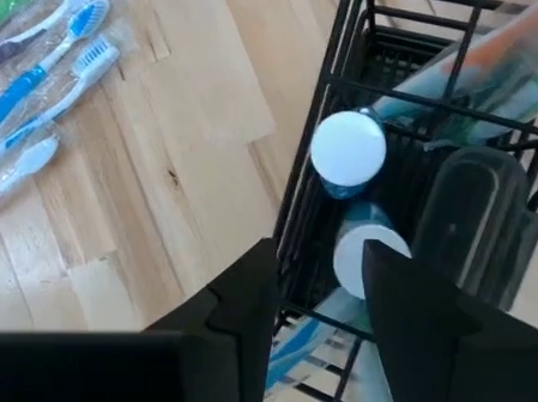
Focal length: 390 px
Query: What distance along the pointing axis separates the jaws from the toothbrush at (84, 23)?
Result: Around 0.165 metres forward.
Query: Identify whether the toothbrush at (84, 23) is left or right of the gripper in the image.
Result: That's left.
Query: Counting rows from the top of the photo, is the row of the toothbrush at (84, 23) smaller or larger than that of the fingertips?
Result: The row number is smaller for the toothbrush at (84, 23).
